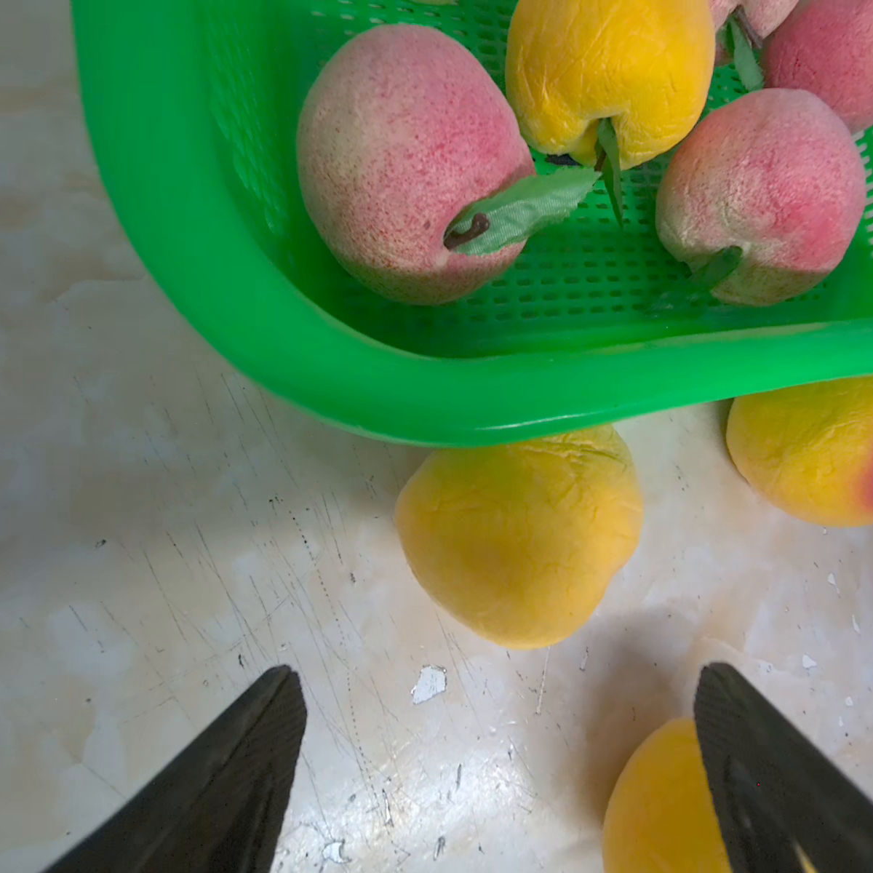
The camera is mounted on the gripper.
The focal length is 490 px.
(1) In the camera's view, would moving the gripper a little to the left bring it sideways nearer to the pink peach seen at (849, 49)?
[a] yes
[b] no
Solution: b
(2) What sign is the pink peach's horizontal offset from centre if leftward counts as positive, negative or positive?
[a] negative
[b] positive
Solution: a
